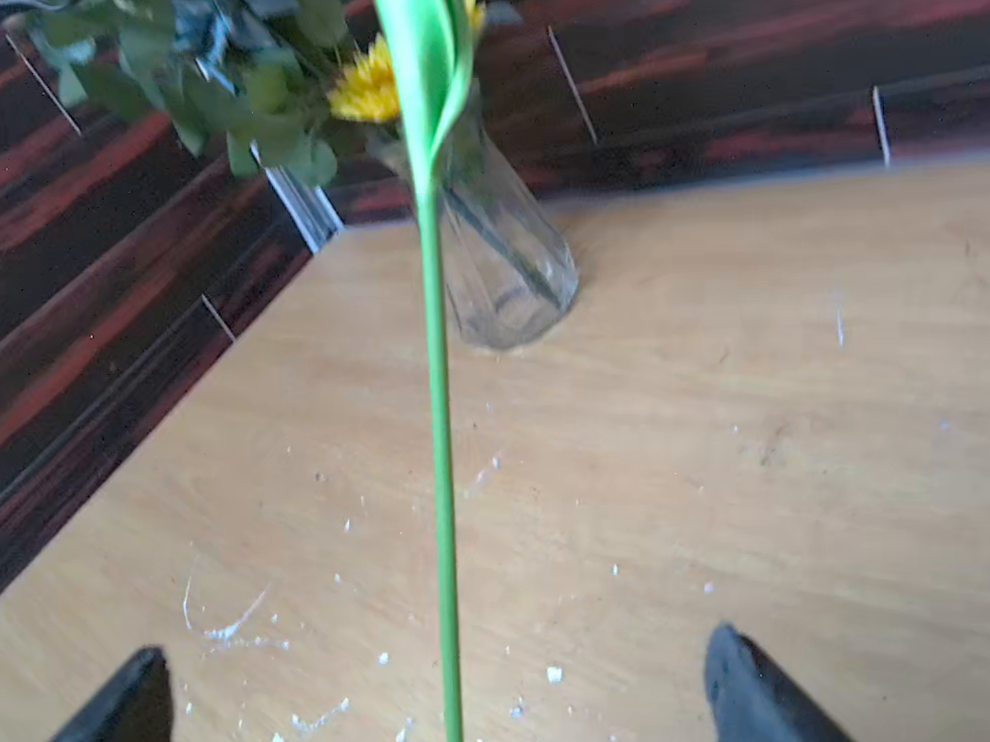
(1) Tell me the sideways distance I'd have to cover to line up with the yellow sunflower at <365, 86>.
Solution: Left 4 cm.
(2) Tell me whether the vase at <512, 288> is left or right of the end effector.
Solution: Right.
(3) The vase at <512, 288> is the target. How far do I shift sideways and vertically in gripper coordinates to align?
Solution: Right 6 cm, down 14 cm.
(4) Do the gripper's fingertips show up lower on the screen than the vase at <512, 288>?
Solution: Yes.
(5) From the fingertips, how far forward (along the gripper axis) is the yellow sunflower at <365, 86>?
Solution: 40 cm.
